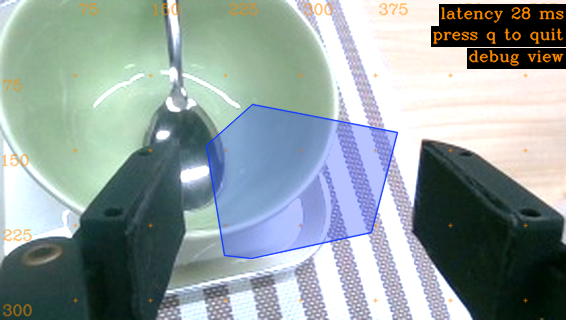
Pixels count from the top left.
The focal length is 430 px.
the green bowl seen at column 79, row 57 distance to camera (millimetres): 171
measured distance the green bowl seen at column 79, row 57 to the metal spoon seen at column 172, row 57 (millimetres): 39
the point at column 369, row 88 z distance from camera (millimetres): 267
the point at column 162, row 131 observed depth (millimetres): 179
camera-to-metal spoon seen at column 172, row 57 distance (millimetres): 178
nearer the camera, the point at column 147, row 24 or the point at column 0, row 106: point at column 0, row 106
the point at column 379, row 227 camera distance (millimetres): 233
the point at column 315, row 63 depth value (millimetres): 177
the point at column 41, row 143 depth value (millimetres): 145
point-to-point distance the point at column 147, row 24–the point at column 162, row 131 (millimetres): 50
